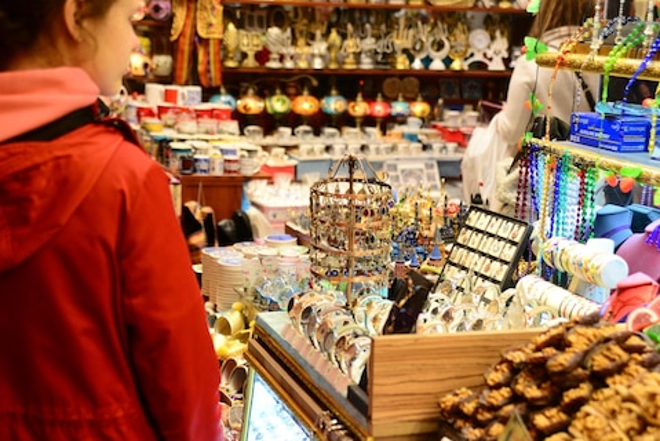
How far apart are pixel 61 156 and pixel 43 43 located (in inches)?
7.0

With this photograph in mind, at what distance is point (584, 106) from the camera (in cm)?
363

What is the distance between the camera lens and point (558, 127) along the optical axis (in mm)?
2994

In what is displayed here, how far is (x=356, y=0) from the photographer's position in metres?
7.44

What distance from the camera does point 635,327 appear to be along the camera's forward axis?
74.1 inches

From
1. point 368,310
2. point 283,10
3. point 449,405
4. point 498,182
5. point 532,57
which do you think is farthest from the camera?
point 283,10

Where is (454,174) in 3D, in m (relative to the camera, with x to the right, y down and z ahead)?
(0.90, -0.33, 7.64)

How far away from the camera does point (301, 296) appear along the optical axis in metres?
2.38

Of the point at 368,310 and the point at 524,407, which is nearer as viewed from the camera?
the point at 524,407

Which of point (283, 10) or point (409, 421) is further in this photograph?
point (283, 10)

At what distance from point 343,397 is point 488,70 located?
6232mm

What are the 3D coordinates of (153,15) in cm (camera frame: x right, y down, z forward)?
(-121, -140, 718)

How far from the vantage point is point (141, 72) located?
7013mm

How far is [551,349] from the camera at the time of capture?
1713mm

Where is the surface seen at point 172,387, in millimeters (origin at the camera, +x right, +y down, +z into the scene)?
(-232, 247, 1536)

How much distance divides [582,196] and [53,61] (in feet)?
4.79

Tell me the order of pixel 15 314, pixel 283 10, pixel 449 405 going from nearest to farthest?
pixel 15 314 → pixel 449 405 → pixel 283 10

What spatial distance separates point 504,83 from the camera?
8.21 metres

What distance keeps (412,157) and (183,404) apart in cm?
589

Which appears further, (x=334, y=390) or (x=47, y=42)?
(x=334, y=390)

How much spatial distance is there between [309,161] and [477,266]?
15.5 feet

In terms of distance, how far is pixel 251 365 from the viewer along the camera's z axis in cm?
250

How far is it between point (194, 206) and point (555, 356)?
328cm
